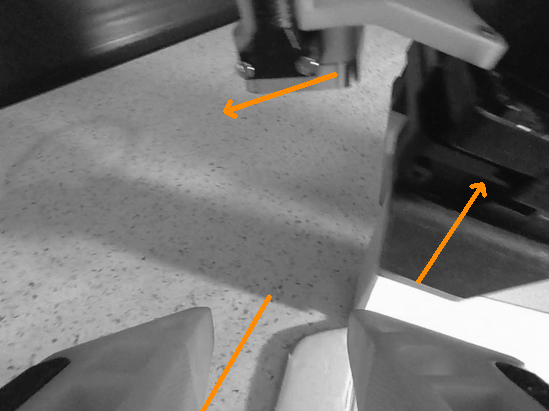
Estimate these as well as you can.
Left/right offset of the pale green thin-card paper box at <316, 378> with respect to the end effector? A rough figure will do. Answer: right by 2 centimetres
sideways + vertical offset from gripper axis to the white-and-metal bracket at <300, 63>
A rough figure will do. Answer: right by 1 centimetre; up by 7 centimetres
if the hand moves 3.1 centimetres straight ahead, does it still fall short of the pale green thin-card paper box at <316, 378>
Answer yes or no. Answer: yes
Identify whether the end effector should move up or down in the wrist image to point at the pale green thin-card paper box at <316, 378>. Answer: down
